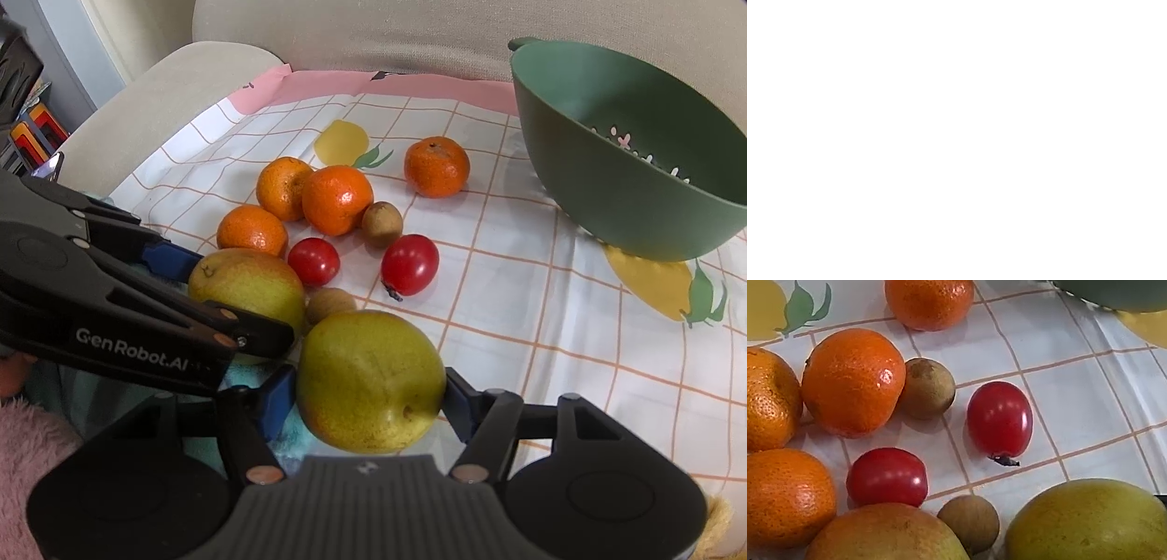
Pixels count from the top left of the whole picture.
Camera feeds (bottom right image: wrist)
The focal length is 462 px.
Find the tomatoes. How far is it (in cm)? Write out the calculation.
Location: (1000, 418)
Endpoints: (983, 453), (1016, 386)
Size in pixels = √((1016 − 983)² + (453 − 386)²) = 75 px
Actual size ≈ 3.4 cm
Depth = focal length × actual size ÷ size in pixels = 462 × 3.4 ÷ 75 = 20.9 cm
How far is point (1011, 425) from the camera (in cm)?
19.7
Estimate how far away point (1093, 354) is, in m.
0.240
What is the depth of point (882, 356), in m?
0.185
